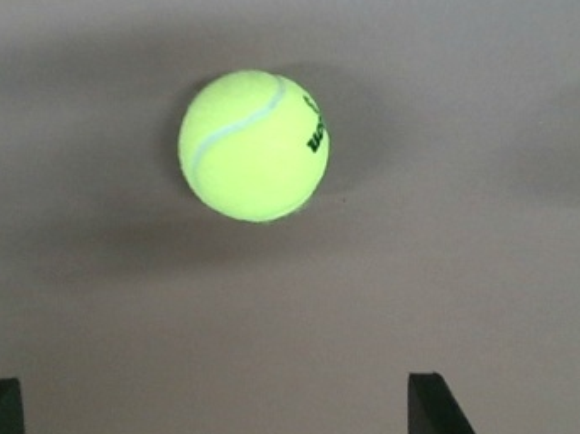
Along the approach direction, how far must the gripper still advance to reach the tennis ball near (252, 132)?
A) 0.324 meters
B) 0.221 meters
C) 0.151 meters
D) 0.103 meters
D
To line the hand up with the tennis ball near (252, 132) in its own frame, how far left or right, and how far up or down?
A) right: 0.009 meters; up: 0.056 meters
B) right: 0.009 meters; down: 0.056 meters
A
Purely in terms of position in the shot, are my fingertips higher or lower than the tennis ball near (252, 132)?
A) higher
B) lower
B
